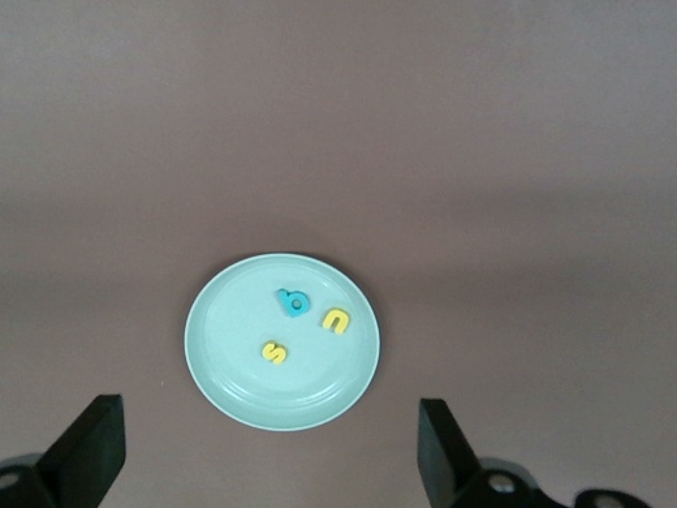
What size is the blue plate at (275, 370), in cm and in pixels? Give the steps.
Physical size ≈ 19.6 cm
Edges: (185, 342), (379, 342)
Size in the image = 379 - 185 = 194 px
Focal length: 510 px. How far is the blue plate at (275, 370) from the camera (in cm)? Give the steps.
Depth = focal length * physical size / size in the image = 510 * 19.6 / 194 = 51.5 cm
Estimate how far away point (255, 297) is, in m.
0.520
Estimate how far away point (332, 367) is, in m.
0.538
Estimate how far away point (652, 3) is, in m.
0.450
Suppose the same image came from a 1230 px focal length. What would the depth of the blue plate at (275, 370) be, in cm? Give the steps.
Depth = focal length * physical size / size in the image = 1230 * 19.6 / 194 = 124.3 cm
